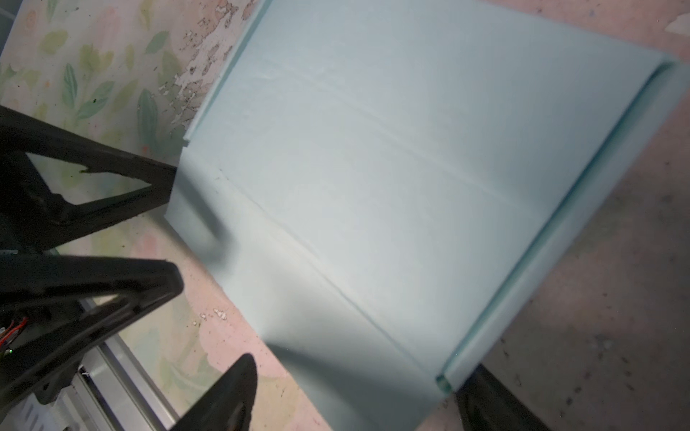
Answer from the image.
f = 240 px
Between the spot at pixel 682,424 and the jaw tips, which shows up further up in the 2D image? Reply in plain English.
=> In the 2D image, the jaw tips appear further up.
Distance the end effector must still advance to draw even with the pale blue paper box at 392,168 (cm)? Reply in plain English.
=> The approach depth from the fingertips to the pale blue paper box at 392,168 is about 2.3 centimetres.
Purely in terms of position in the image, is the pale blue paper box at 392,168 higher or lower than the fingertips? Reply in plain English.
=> The pale blue paper box at 392,168 is higher in the image.
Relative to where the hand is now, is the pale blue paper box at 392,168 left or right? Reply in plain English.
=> Relative to the end effector, the pale blue paper box at 392,168 falls on the right.
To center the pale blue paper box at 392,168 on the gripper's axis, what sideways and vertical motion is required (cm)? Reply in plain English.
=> The in-plane displacement from the gripper axis to the pale blue paper box at 392,168 amounts to 1.6 centimetres right and 6.6 centimetres up.
